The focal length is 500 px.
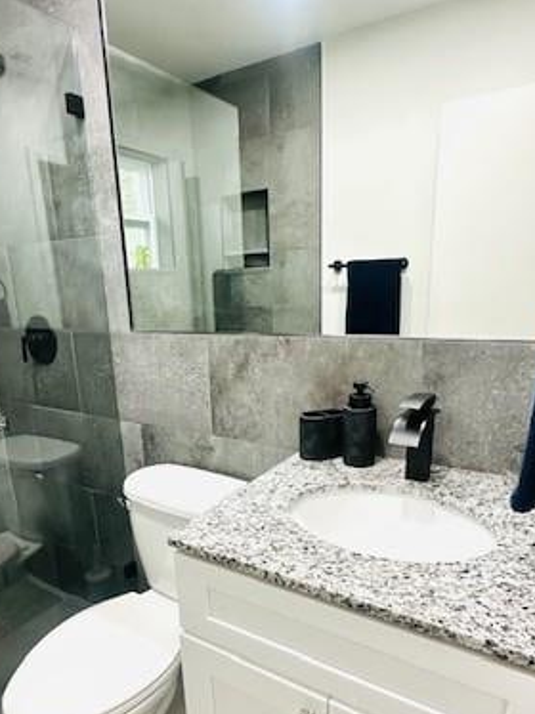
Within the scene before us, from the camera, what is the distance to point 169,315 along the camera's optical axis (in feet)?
5.22

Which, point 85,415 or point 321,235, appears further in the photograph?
point 85,415

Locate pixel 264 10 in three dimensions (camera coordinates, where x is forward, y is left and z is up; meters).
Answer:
(1.41, 0.01, 0.87)

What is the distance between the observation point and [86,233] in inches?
65.6

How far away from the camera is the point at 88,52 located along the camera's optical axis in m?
1.56

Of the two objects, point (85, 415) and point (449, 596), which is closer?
point (449, 596)

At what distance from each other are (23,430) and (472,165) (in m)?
1.77

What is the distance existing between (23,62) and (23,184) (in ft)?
1.17

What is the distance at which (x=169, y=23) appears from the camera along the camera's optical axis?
5.06 ft

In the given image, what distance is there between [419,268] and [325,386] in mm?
356

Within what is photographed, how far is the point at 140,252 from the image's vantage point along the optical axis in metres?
1.62

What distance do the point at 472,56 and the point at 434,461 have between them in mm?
862

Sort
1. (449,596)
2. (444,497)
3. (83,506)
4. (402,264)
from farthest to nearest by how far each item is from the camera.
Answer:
1. (83,506)
2. (402,264)
3. (444,497)
4. (449,596)

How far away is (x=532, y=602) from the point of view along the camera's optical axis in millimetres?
684

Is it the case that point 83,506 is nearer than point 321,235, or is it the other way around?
point 321,235

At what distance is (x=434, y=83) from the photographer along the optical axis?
119 cm

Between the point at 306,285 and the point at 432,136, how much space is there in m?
0.42

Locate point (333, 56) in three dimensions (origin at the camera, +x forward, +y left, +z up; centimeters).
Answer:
(132, -15, 70)

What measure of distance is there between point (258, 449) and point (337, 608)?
0.73 meters

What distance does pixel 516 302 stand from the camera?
1.10 meters

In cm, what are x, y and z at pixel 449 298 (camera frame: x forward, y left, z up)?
(117, -41, 12)

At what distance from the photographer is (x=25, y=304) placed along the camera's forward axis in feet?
6.10

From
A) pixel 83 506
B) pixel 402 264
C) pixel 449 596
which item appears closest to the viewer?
pixel 449 596
